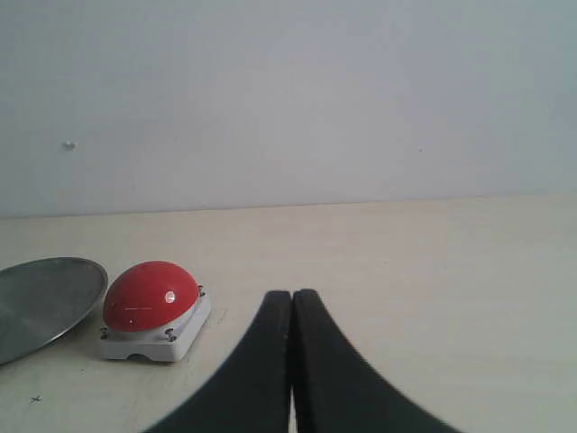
Could you estimate how far the red button at (151,307) is from the camera? Measure in inches. Digits only.
16.1

Please tell me the depth of the point at (499,146) as seen from the camera. Measure in inches. Digits only.
24.8

depth from camera for the point at (426,348)
Measure in inches. Digits only.
15.6

How far is the point at (424,88) from me, looking through this camera? Measure in inches. Digits only.
23.9

How far off is the point at (14,309) from whoever took this picture? Measure in inches. Digits only.
20.4

If I'm looking through this camera, how far away is the point at (464,122)? Measure in inches. Digits only.
24.4

How far away does the point at (69,336) sit from the point where this was shot? Measure in inches. Digits only.
18.3

Give me the range from the camera to the point at (293,310). Measure in inches. Digits only.
4.0

